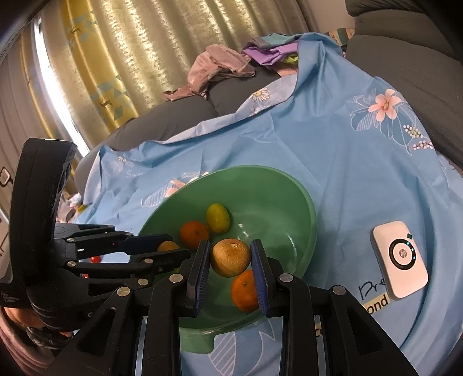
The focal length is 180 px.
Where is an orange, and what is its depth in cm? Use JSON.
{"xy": [193, 231], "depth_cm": 23.8}
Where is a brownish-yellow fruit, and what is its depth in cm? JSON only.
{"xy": [230, 256], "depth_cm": 10.5}
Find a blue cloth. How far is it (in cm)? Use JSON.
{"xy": [369, 171], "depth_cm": 24.8}
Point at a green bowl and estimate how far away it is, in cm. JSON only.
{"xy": [269, 205], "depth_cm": 22.9}
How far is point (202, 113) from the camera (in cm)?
58.8
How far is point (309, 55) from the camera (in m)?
0.39
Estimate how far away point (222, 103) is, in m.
0.57
